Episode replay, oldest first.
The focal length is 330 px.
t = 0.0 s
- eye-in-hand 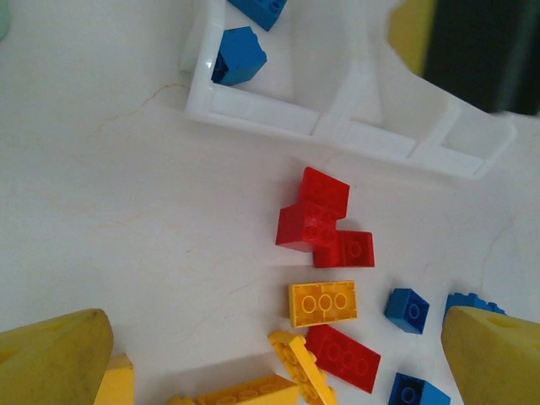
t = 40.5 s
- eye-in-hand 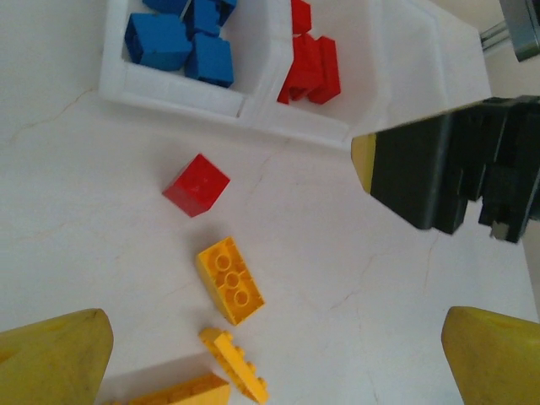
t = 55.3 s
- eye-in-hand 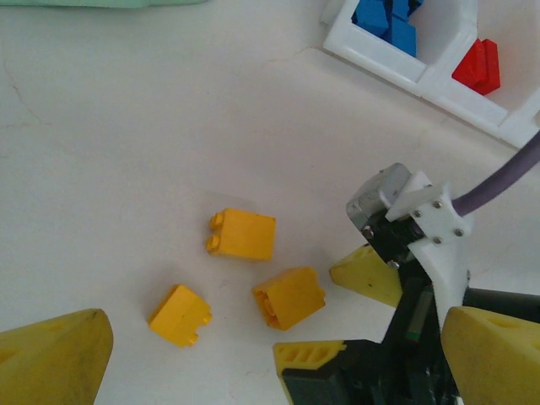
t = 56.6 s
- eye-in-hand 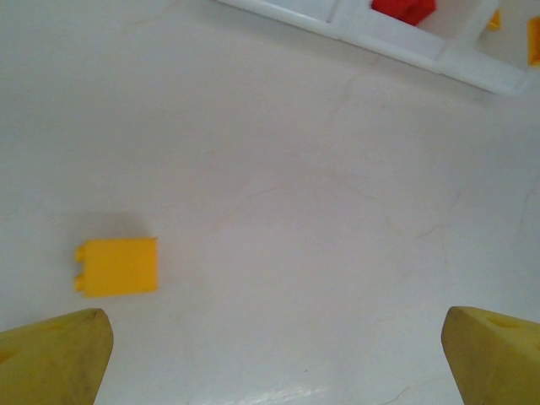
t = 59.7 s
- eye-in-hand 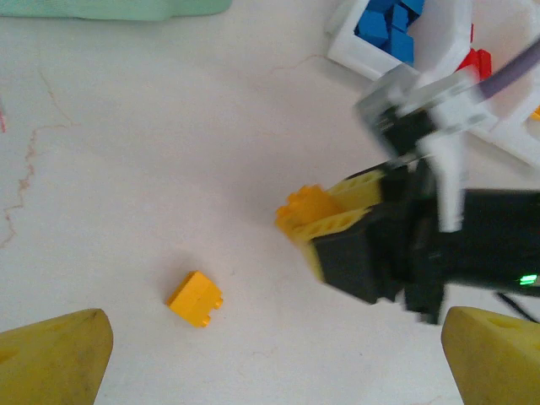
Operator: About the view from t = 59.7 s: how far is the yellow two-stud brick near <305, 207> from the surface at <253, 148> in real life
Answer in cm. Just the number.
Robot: 10.1
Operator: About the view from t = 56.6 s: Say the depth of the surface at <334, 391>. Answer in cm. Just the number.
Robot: 25.9
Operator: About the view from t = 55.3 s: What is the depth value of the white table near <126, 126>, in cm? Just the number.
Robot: 24.8
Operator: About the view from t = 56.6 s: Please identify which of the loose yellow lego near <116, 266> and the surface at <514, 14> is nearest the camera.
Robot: loose yellow lego near <116, 266>
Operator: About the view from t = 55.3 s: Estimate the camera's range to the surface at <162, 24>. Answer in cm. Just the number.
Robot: 27.8
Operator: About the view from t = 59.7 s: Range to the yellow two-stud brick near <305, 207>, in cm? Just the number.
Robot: 23.1
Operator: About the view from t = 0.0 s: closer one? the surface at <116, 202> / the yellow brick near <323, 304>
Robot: surface at <116, 202>
